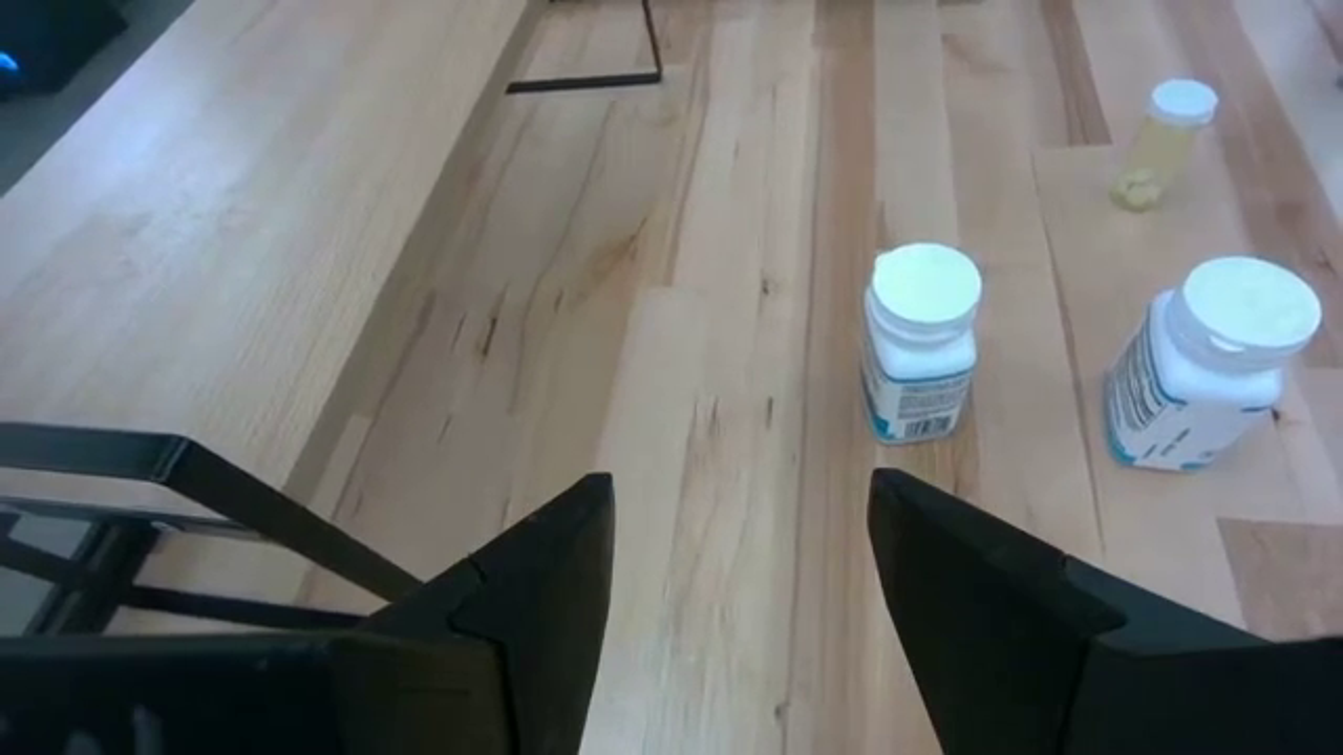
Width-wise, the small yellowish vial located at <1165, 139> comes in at 25 millimetres.
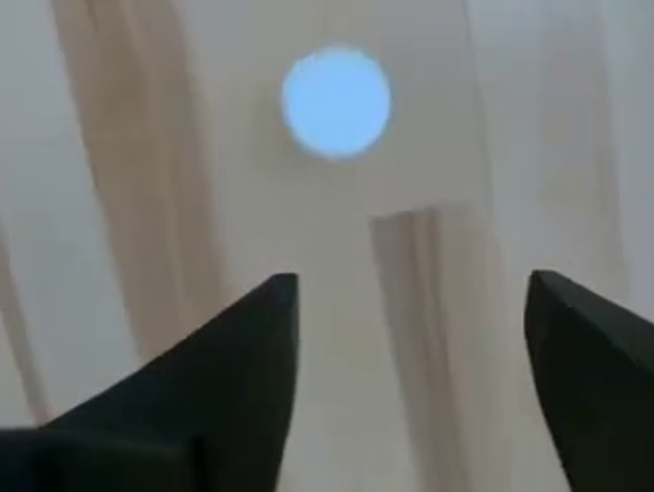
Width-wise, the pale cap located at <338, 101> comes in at 26 millimetres.
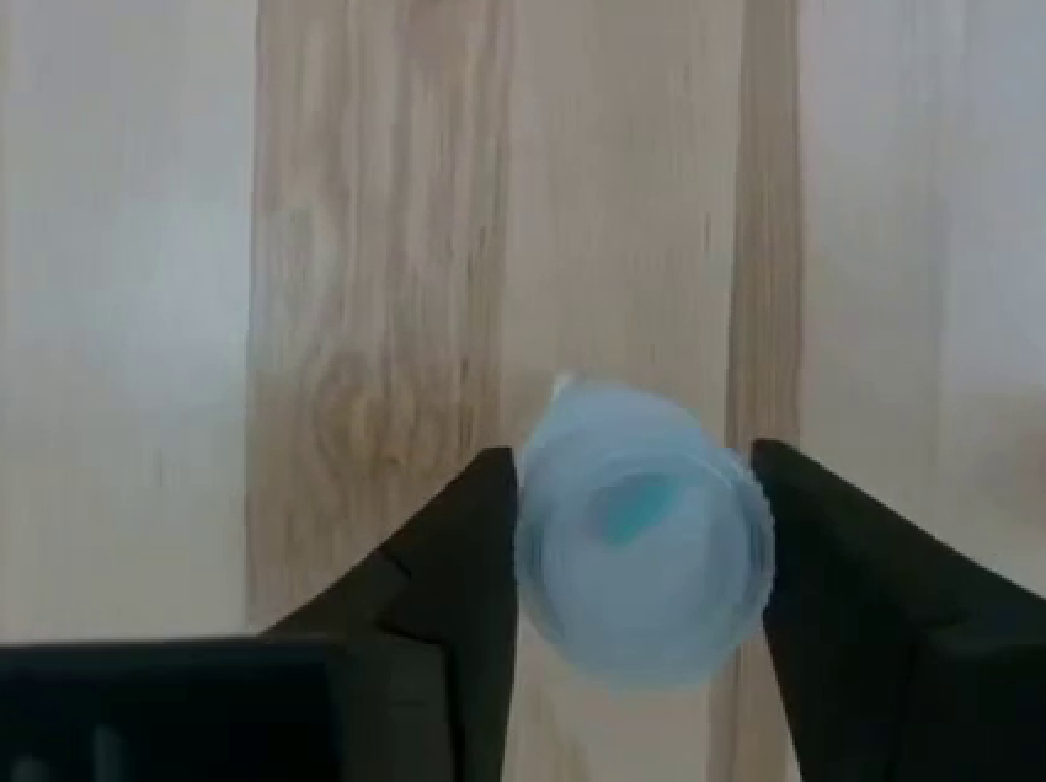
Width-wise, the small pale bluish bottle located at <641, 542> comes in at 34 millimetres.
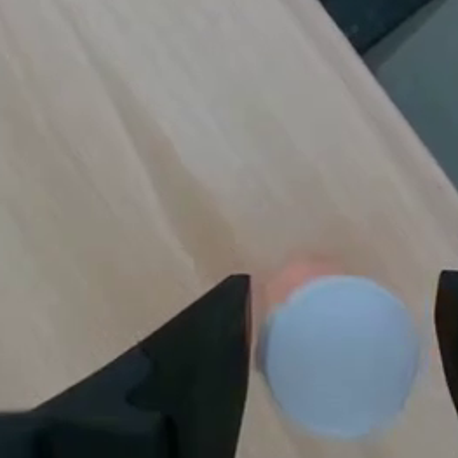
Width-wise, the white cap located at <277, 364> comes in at 27 millimetres.
